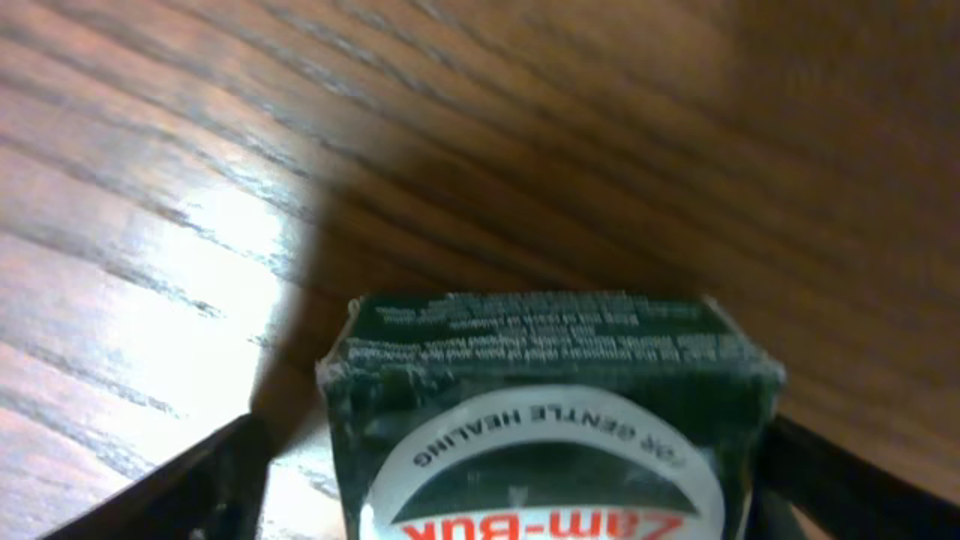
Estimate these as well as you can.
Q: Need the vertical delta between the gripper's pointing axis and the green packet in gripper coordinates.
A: up by 1.0 in
